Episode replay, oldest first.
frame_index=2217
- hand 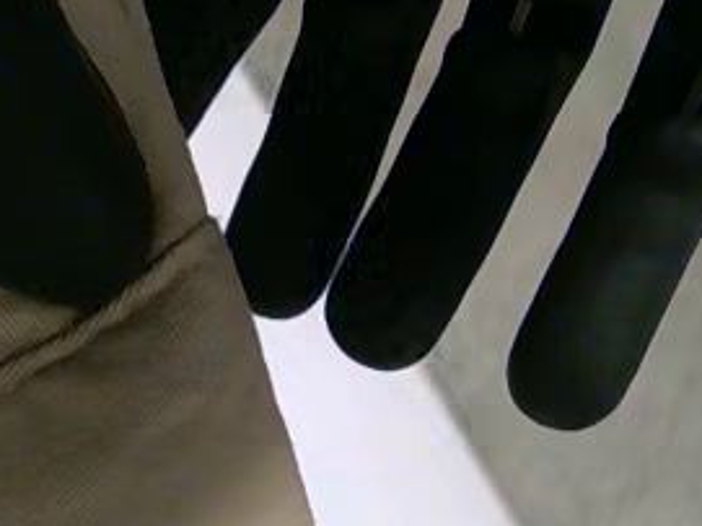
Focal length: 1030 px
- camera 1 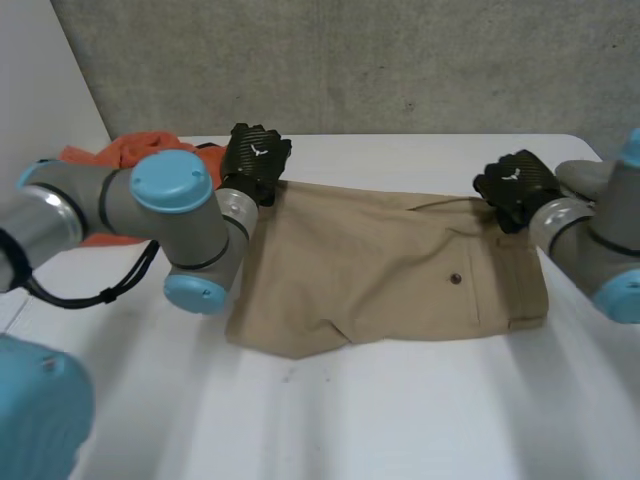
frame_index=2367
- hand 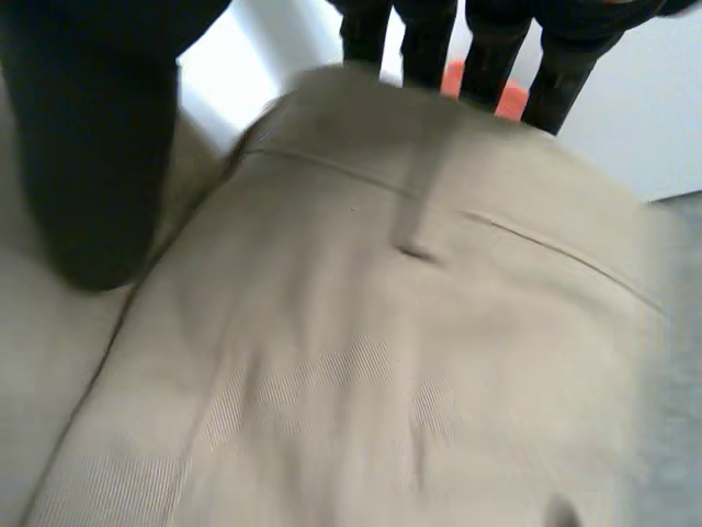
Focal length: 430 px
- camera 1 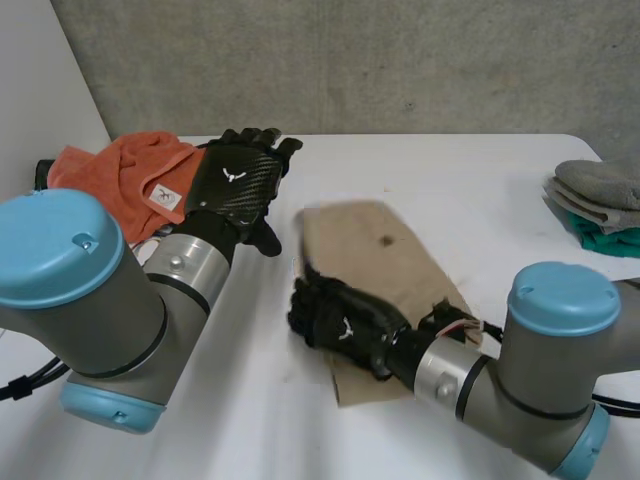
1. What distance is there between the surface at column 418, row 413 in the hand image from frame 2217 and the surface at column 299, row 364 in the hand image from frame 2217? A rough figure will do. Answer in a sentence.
I get 12 centimetres.
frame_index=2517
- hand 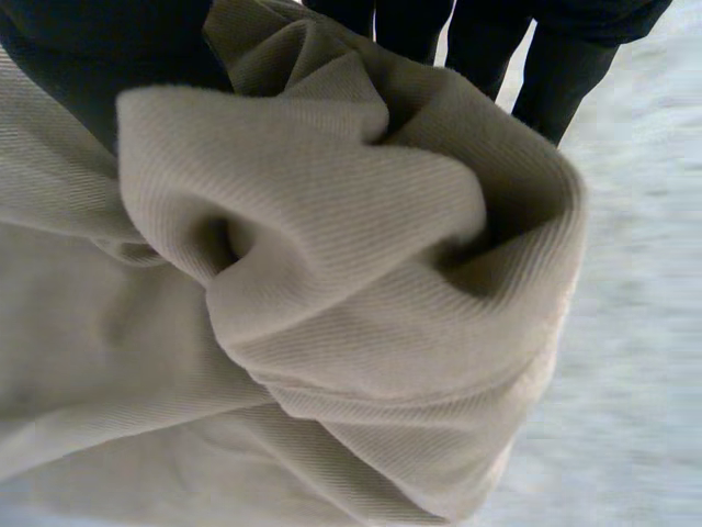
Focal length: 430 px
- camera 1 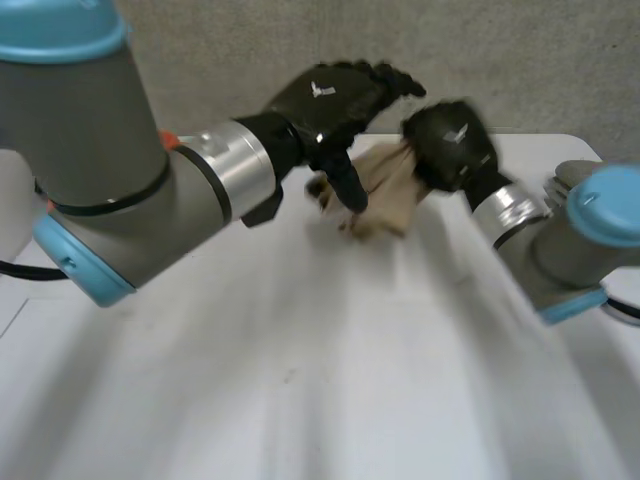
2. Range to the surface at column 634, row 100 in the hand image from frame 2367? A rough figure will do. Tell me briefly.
Close to 68 centimetres.
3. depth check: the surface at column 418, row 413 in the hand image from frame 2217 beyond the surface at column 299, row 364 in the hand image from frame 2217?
yes
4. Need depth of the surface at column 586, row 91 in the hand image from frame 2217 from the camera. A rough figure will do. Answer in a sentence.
It's roughly 56 centimetres from the lens.
